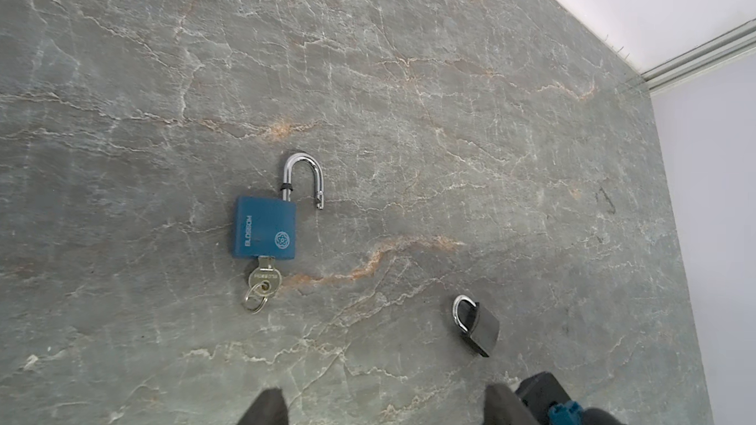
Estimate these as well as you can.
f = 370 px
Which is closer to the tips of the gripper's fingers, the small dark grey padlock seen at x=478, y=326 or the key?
key
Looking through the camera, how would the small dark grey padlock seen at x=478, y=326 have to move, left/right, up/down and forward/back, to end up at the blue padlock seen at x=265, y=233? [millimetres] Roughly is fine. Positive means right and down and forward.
-153, -79, -83
